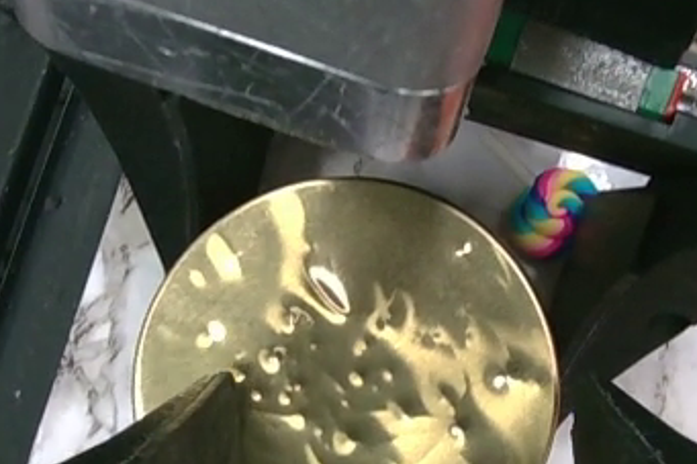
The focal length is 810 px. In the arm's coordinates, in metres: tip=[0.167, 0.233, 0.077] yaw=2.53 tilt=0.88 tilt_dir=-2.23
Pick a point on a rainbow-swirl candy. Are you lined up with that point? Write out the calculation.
Rainbow-swirl candy: pixel (544, 213)
Going straight down, the gripper lands at: (402, 391)
Gap right in the image ≈ 0.039 m
Gap up in the image ≈ 0.040 m
Image right, in the arm's axes = (cos(yaw), sin(yaw)) = (cos(2.53), sin(2.53)) = (-0.819, 0.574)
Image up, in the arm's axes = (-sin(yaw), cos(yaw)) = (-0.574, -0.819)
Move = gap right × image right + gap up × image up = 0.039 × (-0.819, 0.574) + 0.040 × (-0.574, -0.819) = (-0.055, -0.010) m
New position = tip + move = (0.167, 0.233) + (-0.055, -0.010) = (0.112, 0.223) m
Length of the move = √((-0.055)² + (-0.010)²) = 0.056 m
Lined up (within 0.02 m)? 0.056 ≥ 0.02, so no
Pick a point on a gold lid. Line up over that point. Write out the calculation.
Gold lid: pixel (381, 330)
Going straight down, the gripper lands at: (402, 391)
Gap right in the image ≈ -0.003 m
Gap up in the image ≈ 0.011 m
Image right, in the arm's axes = (cos(yaw), sin(yaw)) = (cos(2.53), sin(2.53)) = (-0.819, 0.574)
Image up, in the arm's axes = (-sin(yaw), cos(yaw)) = (-0.574, -0.819)
Move = gap right × image right + gap up × image up = -0.003 × (-0.819, 0.574) + 0.011 × (-0.574, -0.819) = (-0.004, -0.011) m
New position = tip + move = (0.167, 0.233) + (-0.004, -0.011) = (0.163, 0.222) m
Length of the move = √((-0.004)² + (-0.011)²) = 0.012 m
Lined up already (within 0.02 m)? 0.012 < 0.02, so yes
